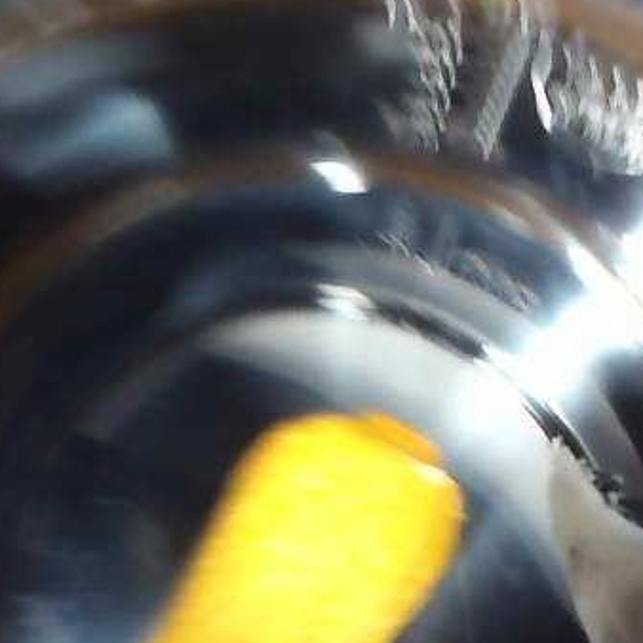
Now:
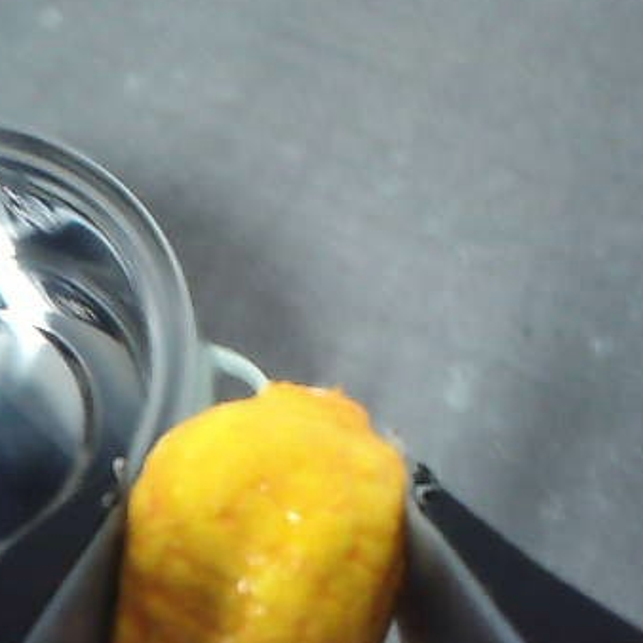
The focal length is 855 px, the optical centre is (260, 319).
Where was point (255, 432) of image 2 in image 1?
moved
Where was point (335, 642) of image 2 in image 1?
moved
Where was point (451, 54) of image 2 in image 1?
out of view
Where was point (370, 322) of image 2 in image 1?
out of view
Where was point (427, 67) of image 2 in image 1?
out of view
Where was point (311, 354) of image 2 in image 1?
out of view
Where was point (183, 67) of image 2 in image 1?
out of view
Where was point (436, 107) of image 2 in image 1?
out of view
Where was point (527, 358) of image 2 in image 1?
out of view
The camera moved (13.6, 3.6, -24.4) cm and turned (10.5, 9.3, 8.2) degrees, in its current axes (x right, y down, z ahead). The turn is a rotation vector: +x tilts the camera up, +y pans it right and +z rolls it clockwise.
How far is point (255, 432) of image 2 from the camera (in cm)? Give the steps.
Match in image 1: it moved, so can't triangulate
Estimated depth ≈ 11.3 cm
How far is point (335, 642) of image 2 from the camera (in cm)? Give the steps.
Match in image 1: it moved, so can't triangulate
Estimated depth ≈ 10.0 cm
